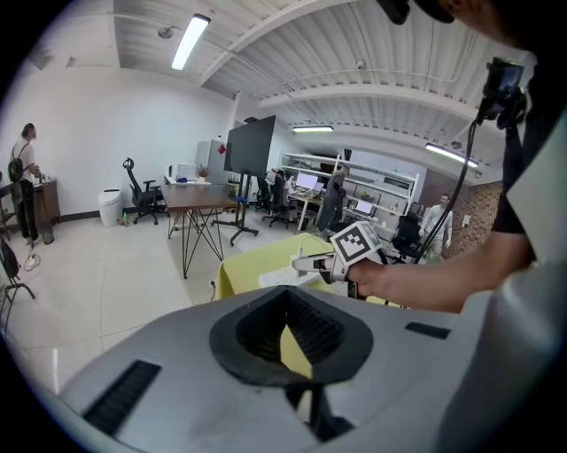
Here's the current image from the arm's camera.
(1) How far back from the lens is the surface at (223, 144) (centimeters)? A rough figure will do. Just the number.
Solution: 222
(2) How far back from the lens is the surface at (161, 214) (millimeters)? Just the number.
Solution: 2063
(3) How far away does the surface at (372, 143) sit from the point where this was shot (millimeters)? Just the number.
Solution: 2879
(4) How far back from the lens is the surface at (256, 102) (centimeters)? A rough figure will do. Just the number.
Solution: 260
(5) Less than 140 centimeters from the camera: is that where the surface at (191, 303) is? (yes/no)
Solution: Yes
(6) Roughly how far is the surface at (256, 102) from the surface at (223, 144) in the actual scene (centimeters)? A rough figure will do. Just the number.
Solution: 161
